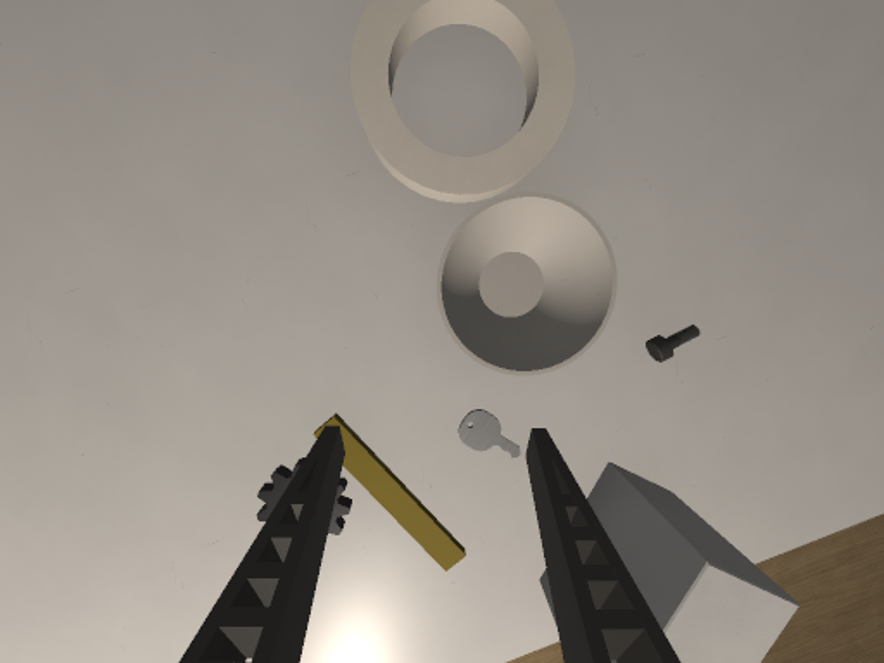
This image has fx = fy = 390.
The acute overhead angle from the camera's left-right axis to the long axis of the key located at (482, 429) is 33 degrees.
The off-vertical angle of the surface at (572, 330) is 31 degrees.
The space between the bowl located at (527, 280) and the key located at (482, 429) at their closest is 4.6 centimeters.
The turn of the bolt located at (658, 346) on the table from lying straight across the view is 28 degrees.
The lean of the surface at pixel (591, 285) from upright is 30 degrees.
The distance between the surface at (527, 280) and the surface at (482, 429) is 9.6 centimeters.
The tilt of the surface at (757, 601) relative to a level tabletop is 0 degrees.
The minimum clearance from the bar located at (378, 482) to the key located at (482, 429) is 4.7 centimeters.
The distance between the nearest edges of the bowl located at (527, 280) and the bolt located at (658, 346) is 5.3 centimeters.
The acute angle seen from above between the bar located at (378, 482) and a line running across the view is 50 degrees.
